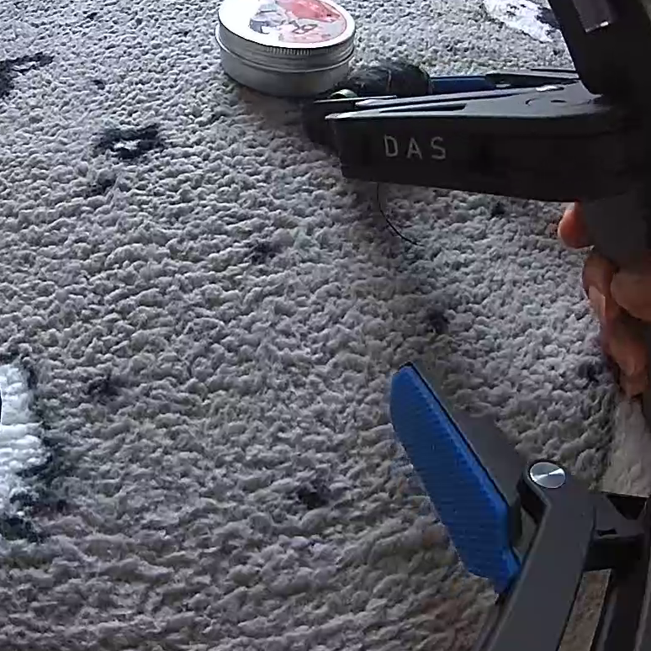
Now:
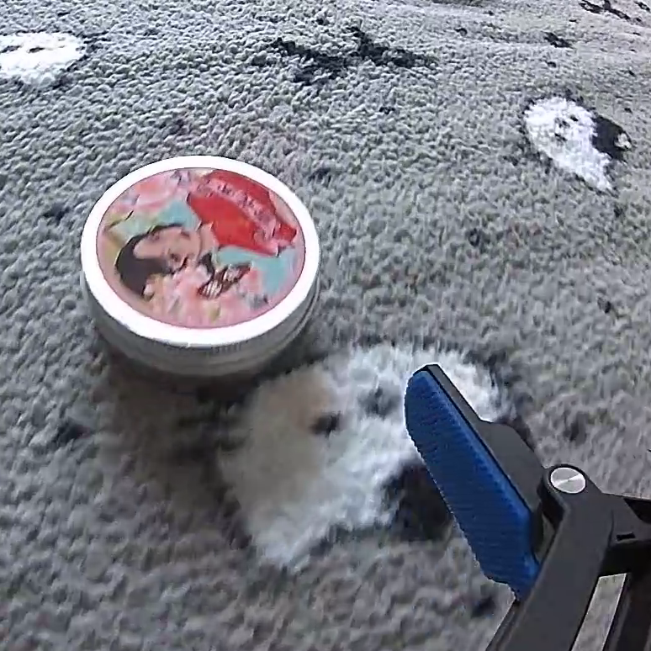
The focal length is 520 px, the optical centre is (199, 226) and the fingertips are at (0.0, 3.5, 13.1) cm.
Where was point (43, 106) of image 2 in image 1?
out of view
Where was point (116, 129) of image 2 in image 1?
out of view
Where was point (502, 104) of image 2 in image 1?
out of view
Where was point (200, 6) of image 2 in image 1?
out of view
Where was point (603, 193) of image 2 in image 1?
[544, 42]
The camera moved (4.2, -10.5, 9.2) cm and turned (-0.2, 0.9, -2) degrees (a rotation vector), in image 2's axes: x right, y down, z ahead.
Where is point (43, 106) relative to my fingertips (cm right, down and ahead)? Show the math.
Match in image 1: out of view, so can't triangulate
Depth ≈ 22.6 cm
Right of the camera ≈ -7.1 cm
Down from the camera ≈ -5.5 cm
Offset = (right, down, depth) − fingertips = (-7.1, -5.5, 22.6) − (0.0, 3.5, 13.1) = (-7.1, -9.0, 9.5) cm
If I closed now, would that point be between the fingertips? no
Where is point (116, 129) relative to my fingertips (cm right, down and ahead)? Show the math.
Match in image 1: out of view, so can't triangulate
Depth ≈ 21.4 cm
Right of the camera = (x − centre x) × depth ÷ focal length = (116 − 199) × 21.4 ÷ 520 = -3.4 cm
Down from the camera = (y − centre y) × depth ÷ focal length = (129 − 226) × 21.4 ÷ 520 = -4.0 cm
Offset = (right, down, depth) − fingertips = (-3.4, -4.0, 21.4) − (0.0, 3.5, 13.1) = (-3.4, -7.5, 8.3) cm
If I closed now, would that point be between the fingertips? no
